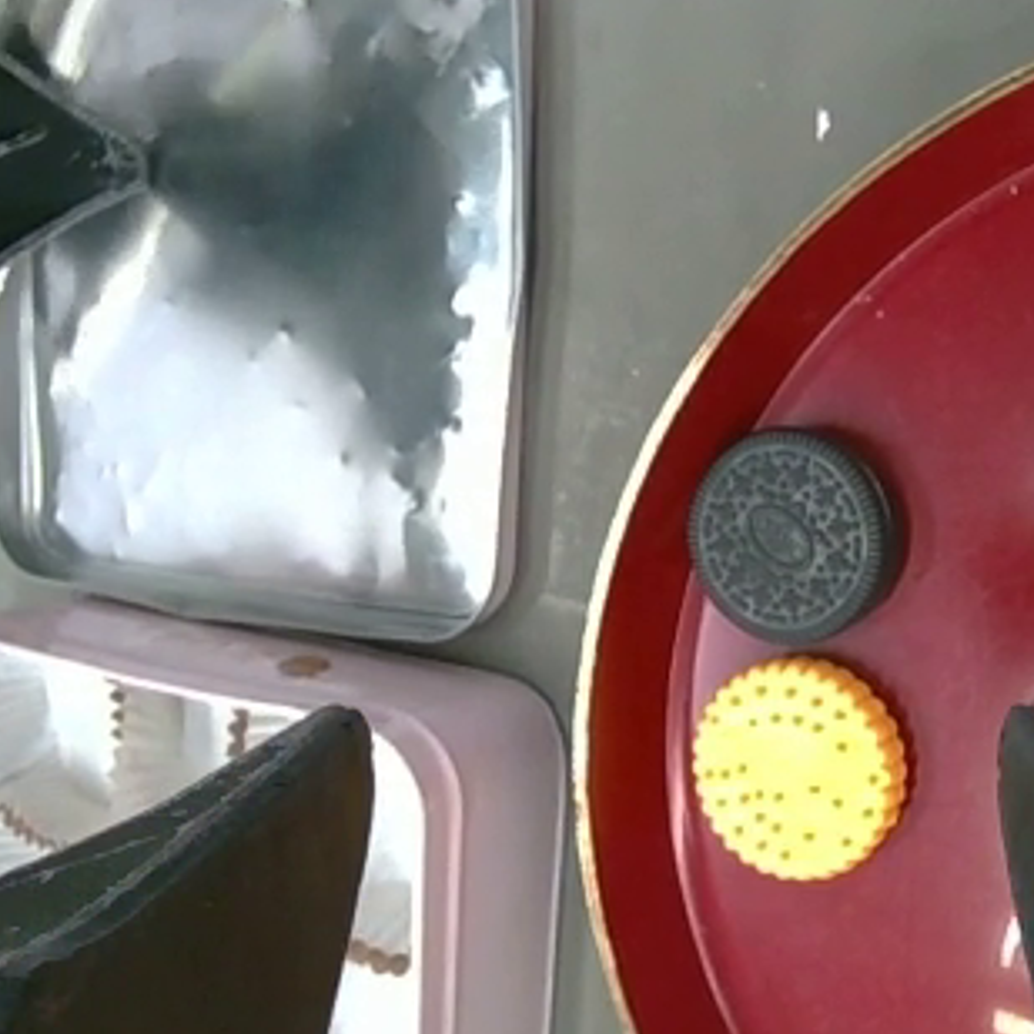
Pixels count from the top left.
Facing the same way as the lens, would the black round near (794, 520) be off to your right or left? right
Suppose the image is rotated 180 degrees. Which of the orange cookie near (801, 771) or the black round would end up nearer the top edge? the orange cookie
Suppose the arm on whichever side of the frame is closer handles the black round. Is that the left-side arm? no
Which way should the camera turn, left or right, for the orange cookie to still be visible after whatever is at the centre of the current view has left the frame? right
